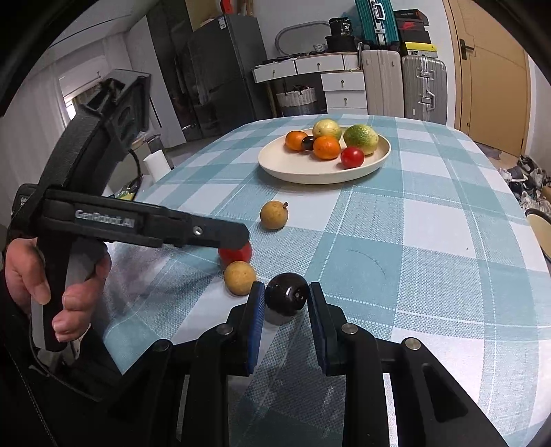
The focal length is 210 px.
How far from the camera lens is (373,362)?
0.055 meters

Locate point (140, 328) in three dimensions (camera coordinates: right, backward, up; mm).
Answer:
(-139, -154, -87)

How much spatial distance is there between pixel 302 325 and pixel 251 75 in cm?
264.4

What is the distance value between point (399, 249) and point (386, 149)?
0.182 metres

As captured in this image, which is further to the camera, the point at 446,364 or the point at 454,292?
the point at 454,292

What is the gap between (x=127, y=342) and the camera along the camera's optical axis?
0.470ft

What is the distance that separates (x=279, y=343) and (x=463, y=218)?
22.5 cm

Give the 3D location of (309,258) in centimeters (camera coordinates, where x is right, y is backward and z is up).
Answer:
(2.1, -18.2, -1.8)

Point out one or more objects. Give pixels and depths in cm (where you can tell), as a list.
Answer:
- glossy dark plum (287, 298): 11.8 cm
- checked tablecloth (430, 248): 15.9 cm
- cream plate (286, 169)

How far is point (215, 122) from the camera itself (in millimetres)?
2484

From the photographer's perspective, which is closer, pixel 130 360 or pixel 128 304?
pixel 130 360

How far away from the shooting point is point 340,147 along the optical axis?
0.331 meters

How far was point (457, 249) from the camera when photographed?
148mm

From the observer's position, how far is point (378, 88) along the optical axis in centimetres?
137.1

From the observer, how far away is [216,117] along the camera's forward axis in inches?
94.72

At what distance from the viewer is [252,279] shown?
16.2cm

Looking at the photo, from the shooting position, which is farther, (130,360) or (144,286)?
(144,286)

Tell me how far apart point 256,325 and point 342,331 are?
0.036 meters
